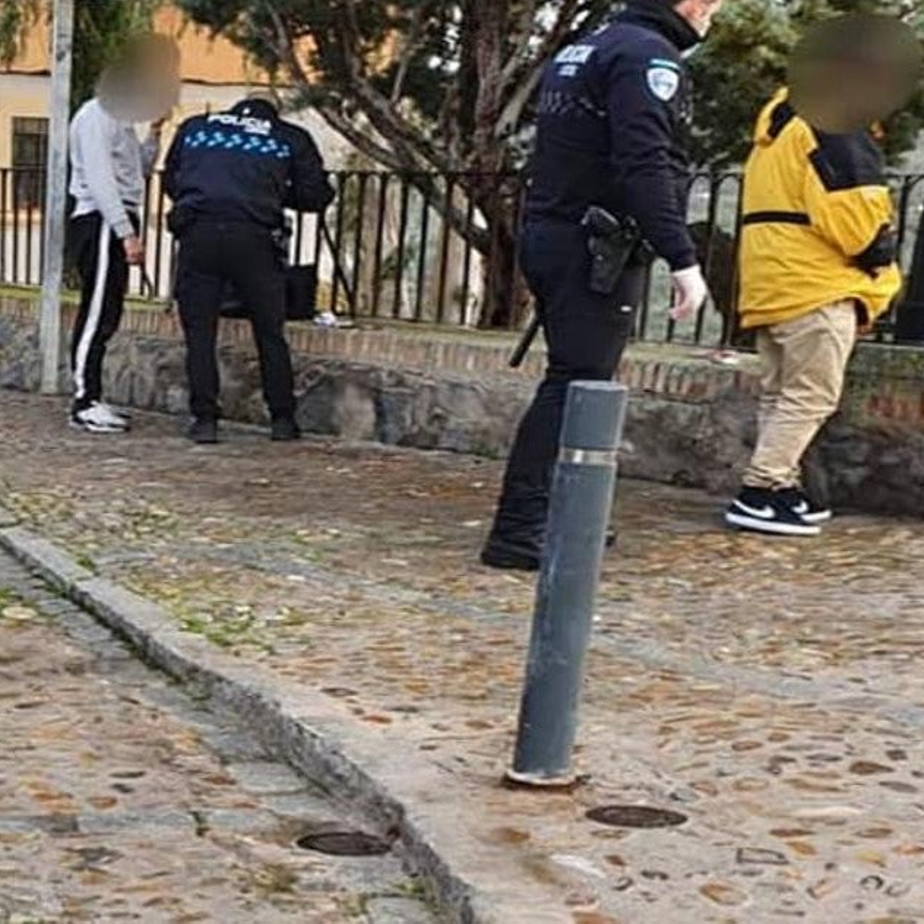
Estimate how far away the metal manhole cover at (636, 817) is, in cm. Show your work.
Endpoints: (585, 813), (687, 819)
Actual size ~ 22.9 cm
Size in the image = sqrt((687 - 585)**2 + (819 - 813)**2) = 102 px
Focal length ~ 1750 px
Distance = focal length * actual size / size in the image = 1750 * 22.9 / 102 = 392.9 cm
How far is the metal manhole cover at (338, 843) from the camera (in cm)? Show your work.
Endpoints: (296, 843), (389, 843)
Actual size ~ 21.8 cm
Size in the image = 389 - 296 = 93 px
Distance = focal length * actual size / size in the image = 1750 * 21.8 / 93 = 410.2 cm
